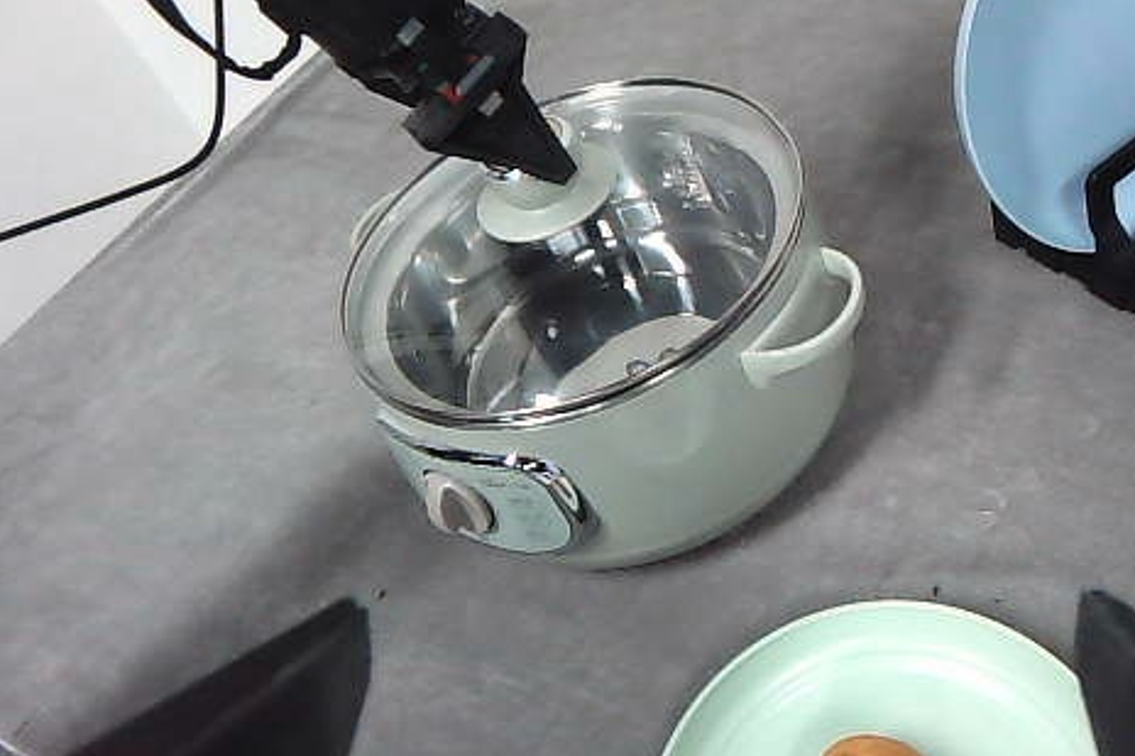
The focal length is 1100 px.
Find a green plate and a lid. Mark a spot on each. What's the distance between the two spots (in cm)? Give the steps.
Green plate: pixel (933, 676), depth ≈ 48.4 cm
Lid: pixel (470, 326), depth ≈ 61.8 cm
Gap across the image ≈ 28.1 cm
Depth gap = 61.8 - 48.4 = 13.4 cm
Straight-line distance = √(gap across the image² + depth gap²) = √(28.1² + 13.4²) = 31.1 cm
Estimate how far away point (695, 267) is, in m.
0.641
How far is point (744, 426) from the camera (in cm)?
50.7
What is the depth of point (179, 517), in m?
0.692
